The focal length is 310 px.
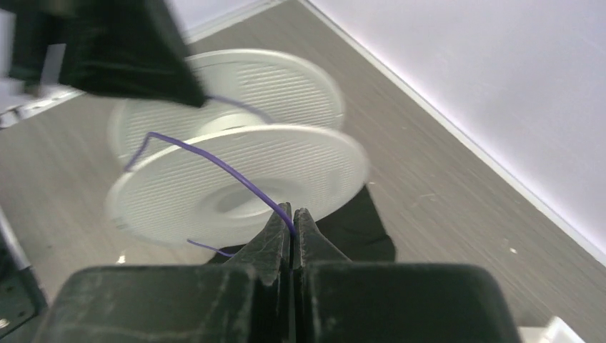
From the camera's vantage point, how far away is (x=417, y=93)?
655 mm

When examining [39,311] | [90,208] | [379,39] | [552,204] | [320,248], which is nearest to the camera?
[320,248]

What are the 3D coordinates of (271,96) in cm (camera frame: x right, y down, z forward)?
(-2.2, -6.1, 23.8)

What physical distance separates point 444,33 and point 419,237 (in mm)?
368

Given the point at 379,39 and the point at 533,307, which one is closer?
the point at 533,307

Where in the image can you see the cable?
[236, 175]

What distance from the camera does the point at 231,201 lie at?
24.0 centimetres

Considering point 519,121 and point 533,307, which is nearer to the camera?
point 533,307

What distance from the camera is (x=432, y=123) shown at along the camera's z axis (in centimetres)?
62.4

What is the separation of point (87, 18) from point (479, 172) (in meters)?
0.629

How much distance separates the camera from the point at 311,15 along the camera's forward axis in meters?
0.729

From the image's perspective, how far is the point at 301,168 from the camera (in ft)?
0.704

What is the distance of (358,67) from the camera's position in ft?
2.197

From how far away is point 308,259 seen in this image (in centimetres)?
8.2

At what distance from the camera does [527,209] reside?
1.834 feet

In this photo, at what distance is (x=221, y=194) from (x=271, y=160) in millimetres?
52

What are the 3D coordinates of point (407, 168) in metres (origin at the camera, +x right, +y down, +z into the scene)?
(0.200, -0.012, 0.570)

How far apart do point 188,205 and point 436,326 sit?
214 mm
